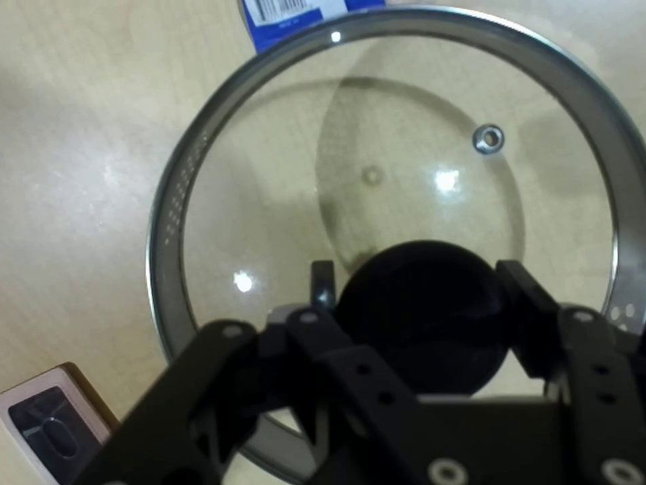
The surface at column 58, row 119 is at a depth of 29.9 centimetres.
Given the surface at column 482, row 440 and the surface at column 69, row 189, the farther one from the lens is the surface at column 69, row 189.
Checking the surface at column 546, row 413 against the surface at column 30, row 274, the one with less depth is the surface at column 546, row 413.
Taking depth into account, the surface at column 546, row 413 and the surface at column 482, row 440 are 1.7 centimetres apart.
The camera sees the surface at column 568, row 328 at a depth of 12.0 centimetres.
